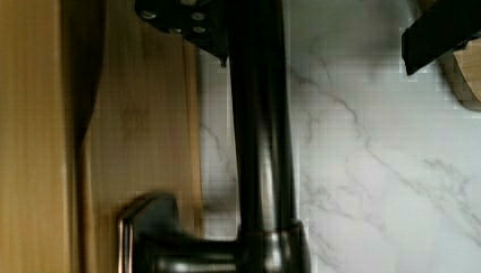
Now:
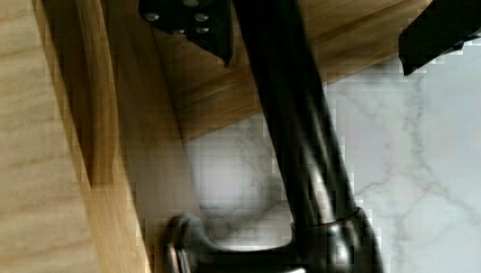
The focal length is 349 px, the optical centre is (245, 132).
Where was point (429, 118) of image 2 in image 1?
out of view
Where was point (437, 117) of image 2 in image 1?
out of view
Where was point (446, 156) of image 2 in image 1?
out of view
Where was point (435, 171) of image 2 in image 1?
out of view
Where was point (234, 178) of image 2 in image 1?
out of view
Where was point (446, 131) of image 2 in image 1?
out of view
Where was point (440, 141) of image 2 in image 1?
out of view
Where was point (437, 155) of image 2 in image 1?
out of view
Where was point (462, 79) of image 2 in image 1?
out of view
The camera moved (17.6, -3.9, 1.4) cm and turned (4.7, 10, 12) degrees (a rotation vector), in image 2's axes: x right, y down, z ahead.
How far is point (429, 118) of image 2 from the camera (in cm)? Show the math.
Match in image 1: out of view, so can't triangulate
Depth by eye ≈ 20.6 cm
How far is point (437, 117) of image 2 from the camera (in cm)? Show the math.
Match in image 1: out of view, so can't triangulate
Depth by eye ≈ 20.6 cm
